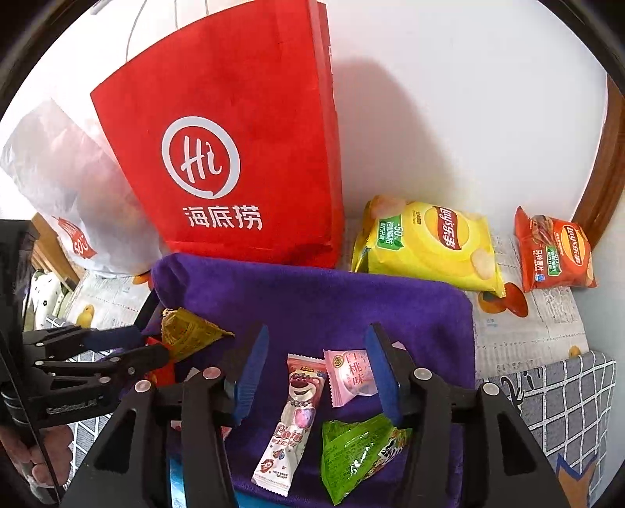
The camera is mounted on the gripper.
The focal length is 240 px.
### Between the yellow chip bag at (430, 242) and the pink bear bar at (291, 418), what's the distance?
Around 21.6 centimeters.

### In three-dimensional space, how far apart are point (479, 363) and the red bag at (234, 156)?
Just about 29.1 centimeters.

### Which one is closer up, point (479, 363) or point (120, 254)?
Should be point (479, 363).

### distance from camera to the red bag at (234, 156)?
Depth: 16.9 centimeters.

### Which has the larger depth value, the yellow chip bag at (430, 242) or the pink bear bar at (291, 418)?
The yellow chip bag is deeper.

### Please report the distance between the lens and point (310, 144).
Maybe 15.2 centimeters.

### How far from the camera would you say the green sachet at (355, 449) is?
11.6 centimeters, roughly.

